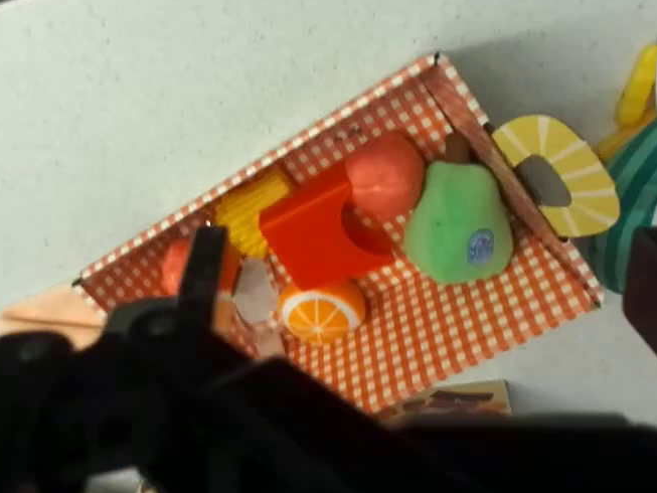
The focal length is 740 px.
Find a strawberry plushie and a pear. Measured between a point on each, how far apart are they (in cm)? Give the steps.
Strawberry plushie: at (385, 175), depth ≈ 44.9 cm
Pear: at (460, 224), depth ≈ 44.4 cm
Difference in the image plane ≈ 5.3 cm
Depth difference = 44.9 − 44.4 = 0.5 cm
Total distance = √(difference in the image plane² + depth difference²) = √(5.3² + 0.5²) = 5.3 cm
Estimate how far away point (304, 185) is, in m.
0.484
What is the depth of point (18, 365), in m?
0.104
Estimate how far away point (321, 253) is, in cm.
48.1
